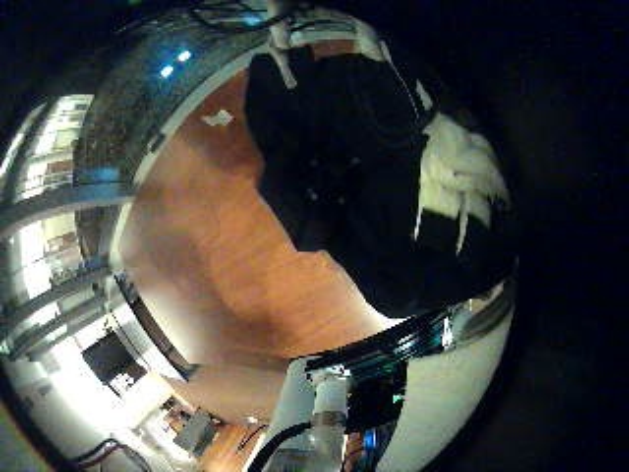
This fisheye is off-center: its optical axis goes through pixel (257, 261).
How far from the camera would you say pixel (191,223) is?
approx. 30.0 centimetres
Which is closer to the camera if you compare pixel (152,351) and pixel (295,284)?
pixel (295,284)
i need the depth for pixel (164,174)
approx. 29.1 centimetres
Straight-line distance, pixel (384,327) to pixel (164,174)?
approx. 59.5 centimetres
what depth is pixel (250,384) at
approx. 169.1 centimetres
